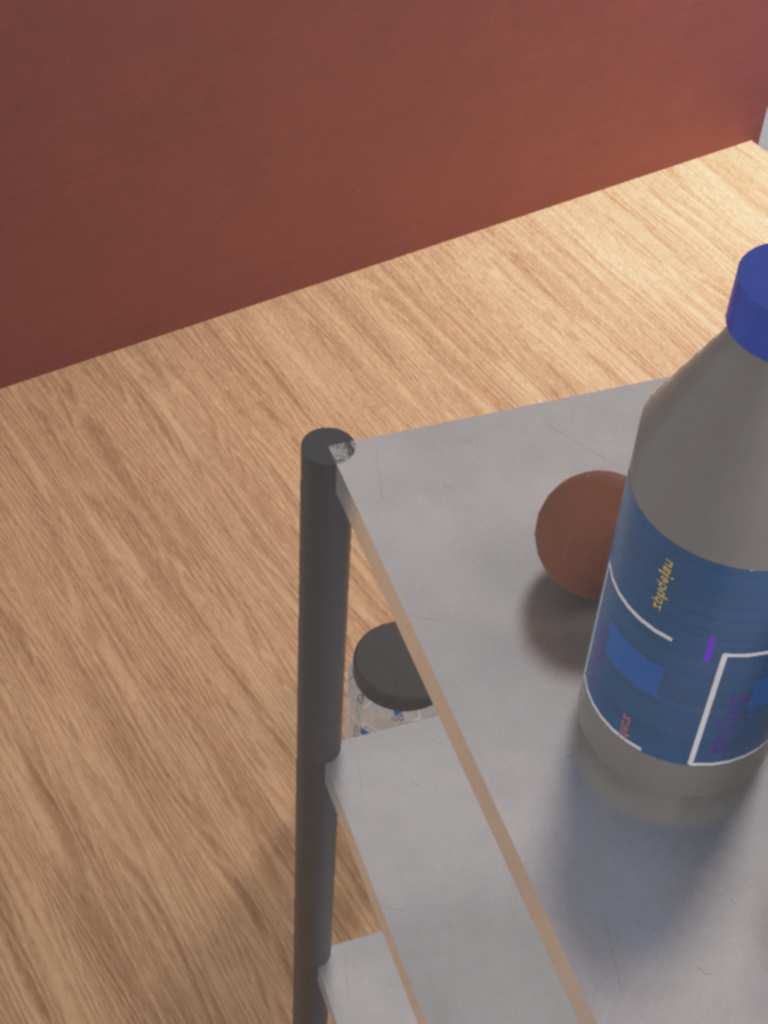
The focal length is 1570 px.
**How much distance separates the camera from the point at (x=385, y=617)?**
1188 millimetres

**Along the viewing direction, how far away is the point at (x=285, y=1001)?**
968 millimetres

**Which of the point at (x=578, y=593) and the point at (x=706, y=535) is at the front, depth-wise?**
The point at (x=706, y=535)

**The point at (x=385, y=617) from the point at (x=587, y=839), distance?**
757 millimetres

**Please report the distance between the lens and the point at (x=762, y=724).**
428 millimetres

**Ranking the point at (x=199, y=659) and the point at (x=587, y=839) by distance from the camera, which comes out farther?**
The point at (x=199, y=659)

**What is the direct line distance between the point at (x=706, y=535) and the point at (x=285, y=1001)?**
678 millimetres

